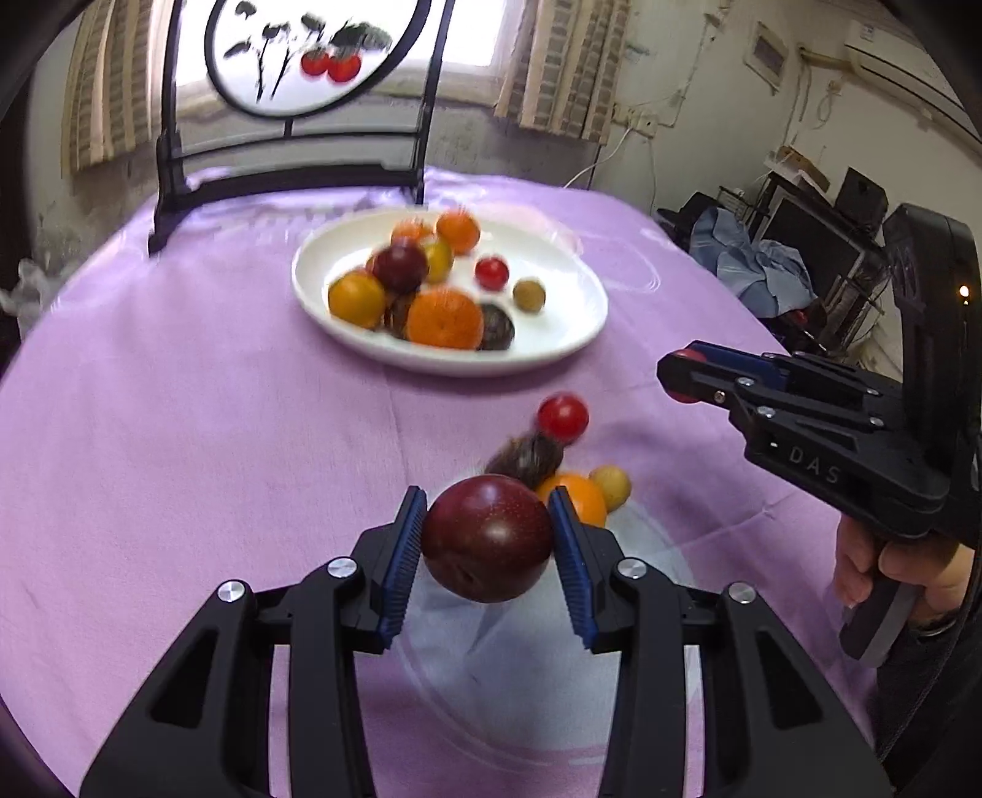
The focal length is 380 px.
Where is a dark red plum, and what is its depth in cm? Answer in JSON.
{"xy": [489, 538], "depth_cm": 9.7}
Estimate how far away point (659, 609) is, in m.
0.060
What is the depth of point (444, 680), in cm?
12.3
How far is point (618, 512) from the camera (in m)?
0.196
